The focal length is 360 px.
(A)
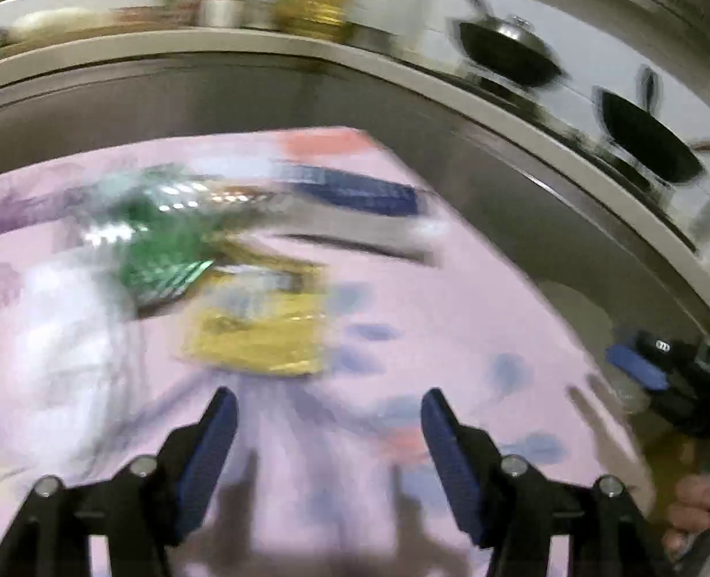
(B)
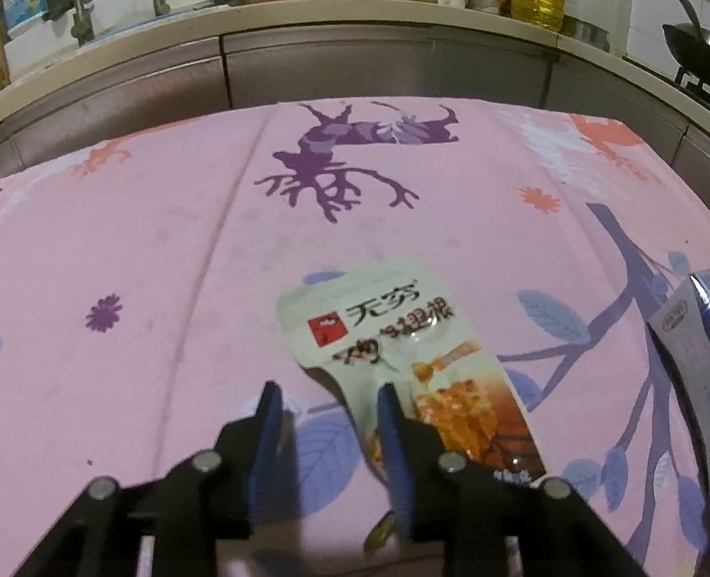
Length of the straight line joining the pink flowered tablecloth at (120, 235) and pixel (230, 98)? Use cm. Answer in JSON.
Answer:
{"estimate_cm": 38.5}
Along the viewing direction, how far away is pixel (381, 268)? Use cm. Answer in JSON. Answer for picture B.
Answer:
{"estimate_cm": 17.7}
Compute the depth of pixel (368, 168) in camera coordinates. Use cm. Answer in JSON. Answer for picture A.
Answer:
{"estimate_cm": 40.7}
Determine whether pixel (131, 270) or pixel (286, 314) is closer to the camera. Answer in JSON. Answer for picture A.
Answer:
{"estimate": "pixel (131, 270)"}
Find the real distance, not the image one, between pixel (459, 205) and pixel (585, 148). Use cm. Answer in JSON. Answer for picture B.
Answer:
{"estimate_cm": 24.3}
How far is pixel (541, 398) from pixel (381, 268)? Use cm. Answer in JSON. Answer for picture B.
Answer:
{"estimate_cm": 9.9}
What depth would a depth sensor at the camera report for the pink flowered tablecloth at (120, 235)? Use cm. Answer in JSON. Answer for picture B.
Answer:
{"estimate_cm": 20.3}
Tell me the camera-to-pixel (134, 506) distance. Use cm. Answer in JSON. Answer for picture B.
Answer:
{"estimate_cm": 5.8}
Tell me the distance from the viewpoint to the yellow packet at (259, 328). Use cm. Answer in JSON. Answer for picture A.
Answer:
{"estimate_cm": 19.6}
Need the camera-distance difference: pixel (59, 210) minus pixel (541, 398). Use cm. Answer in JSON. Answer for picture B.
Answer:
{"estimate_cm": 10.1}
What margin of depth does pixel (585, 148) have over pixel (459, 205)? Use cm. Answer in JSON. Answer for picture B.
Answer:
{"estimate_cm": 9.9}
